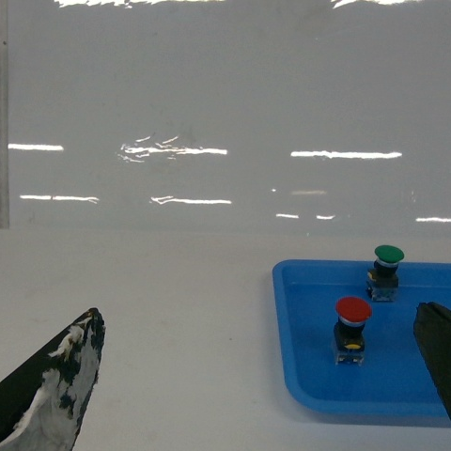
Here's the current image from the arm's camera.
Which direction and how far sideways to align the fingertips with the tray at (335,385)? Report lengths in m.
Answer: Right: 0.110 m.
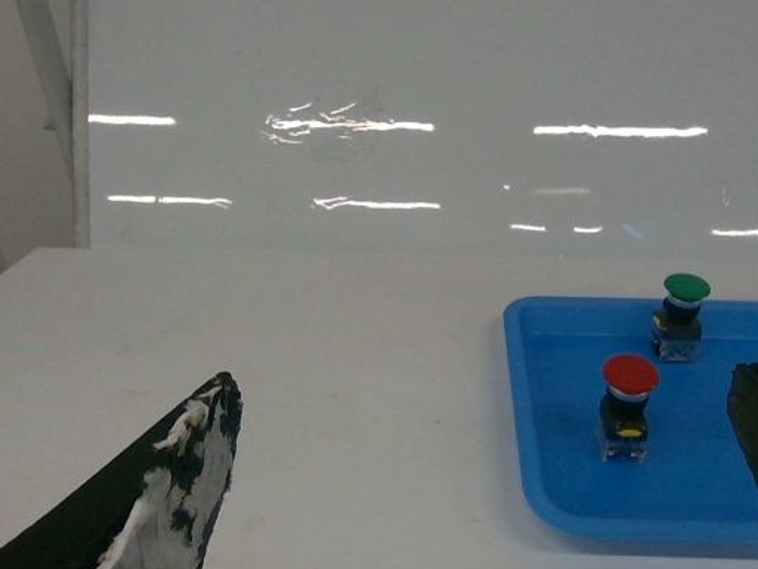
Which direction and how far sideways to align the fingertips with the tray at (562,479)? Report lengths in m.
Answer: Right: 0.083 m.
